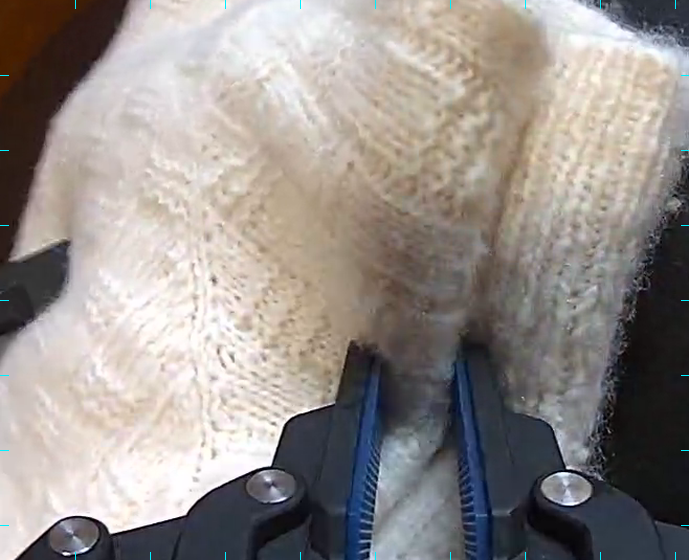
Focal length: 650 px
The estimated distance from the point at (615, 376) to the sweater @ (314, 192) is 9.4 centimetres.
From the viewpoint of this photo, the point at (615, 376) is 16.1 centimetres away.
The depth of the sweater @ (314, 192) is 13.6 centimetres.
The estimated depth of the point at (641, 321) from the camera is 16.0 centimetres.
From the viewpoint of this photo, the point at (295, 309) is 14.2 centimetres away.
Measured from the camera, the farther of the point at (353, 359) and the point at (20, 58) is the point at (20, 58).
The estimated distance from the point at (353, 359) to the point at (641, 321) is 8.5 centimetres.
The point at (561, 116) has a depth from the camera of 11.7 centimetres.
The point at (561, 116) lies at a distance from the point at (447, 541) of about 8.7 centimetres.
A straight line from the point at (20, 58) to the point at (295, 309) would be 116.6 centimetres long.
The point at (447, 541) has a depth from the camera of 11.8 centimetres.
